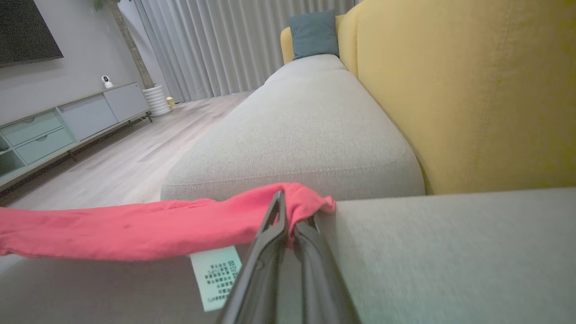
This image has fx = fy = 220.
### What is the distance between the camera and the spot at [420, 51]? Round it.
0.4 m.

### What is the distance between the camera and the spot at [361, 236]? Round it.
0.2 m.

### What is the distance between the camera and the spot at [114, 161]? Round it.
1.8 m.

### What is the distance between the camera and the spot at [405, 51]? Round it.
0.5 m.

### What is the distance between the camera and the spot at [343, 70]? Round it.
1.2 m.

